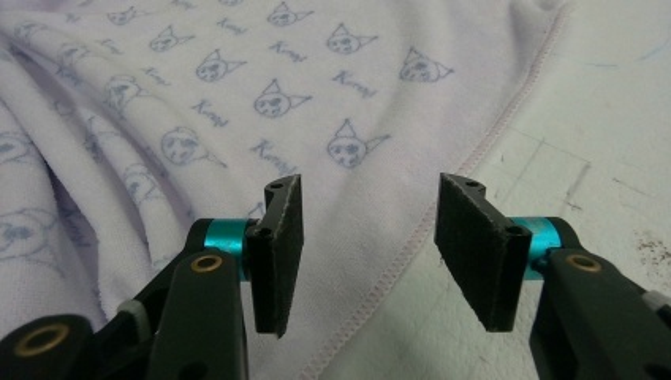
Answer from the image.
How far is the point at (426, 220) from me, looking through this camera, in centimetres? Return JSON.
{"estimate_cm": 13.9}

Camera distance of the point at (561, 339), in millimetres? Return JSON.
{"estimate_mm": 64}

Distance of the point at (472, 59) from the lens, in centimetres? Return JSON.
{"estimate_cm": 18.5}

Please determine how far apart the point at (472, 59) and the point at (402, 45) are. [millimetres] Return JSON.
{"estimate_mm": 39}

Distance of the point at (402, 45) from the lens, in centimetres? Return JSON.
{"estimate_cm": 19.7}

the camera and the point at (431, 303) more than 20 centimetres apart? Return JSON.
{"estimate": false}

